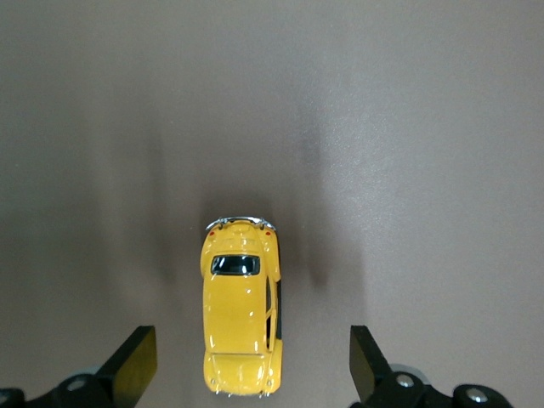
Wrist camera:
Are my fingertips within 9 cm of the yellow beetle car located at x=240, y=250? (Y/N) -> Y
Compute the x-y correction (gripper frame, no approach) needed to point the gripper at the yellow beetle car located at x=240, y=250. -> left 0.7 cm, up 4.1 cm
